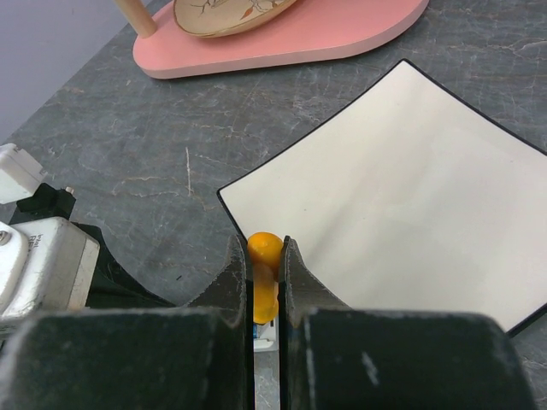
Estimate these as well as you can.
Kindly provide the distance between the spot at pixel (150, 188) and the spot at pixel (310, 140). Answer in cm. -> 18.6 centimeters
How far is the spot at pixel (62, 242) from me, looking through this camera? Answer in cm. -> 13.0 centimeters
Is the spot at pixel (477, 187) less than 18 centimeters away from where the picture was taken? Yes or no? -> no
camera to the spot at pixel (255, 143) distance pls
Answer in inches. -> 13.8 inches
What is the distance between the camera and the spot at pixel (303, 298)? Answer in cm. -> 8.8 centimeters
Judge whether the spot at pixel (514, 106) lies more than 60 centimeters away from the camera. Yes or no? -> no
